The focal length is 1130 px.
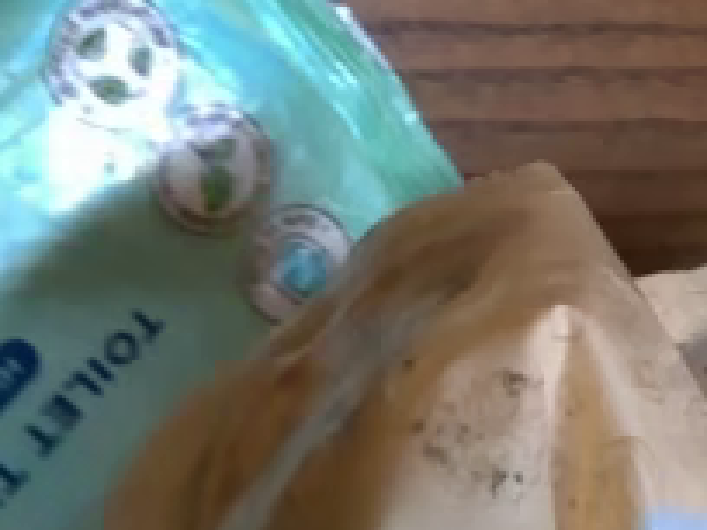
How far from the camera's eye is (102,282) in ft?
0.415

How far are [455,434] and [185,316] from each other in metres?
0.062

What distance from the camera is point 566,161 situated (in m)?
0.174

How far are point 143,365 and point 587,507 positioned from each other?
0.066m

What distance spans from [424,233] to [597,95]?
82 millimetres

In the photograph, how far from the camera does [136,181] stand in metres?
0.127

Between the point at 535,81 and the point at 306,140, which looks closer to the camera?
the point at 306,140

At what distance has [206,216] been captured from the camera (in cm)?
13.1

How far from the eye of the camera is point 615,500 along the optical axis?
7.6cm

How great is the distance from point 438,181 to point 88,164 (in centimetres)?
4.3

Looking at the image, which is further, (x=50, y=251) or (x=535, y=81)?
(x=535, y=81)

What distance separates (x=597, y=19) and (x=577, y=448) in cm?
11.0

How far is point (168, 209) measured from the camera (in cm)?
12.9

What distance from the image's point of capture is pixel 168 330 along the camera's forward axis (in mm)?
130

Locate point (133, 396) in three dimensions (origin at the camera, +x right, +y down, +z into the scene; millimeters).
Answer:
(-24, 15, 128)

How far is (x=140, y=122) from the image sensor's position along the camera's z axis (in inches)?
5.00

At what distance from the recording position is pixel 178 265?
0.130m

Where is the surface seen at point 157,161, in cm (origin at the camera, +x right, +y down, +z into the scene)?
(-2.0, -1.1, 12.8)

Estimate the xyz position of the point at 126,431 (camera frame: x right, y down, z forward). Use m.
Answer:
(-0.024, 0.018, 0.128)

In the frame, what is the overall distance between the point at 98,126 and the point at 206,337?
25 millimetres
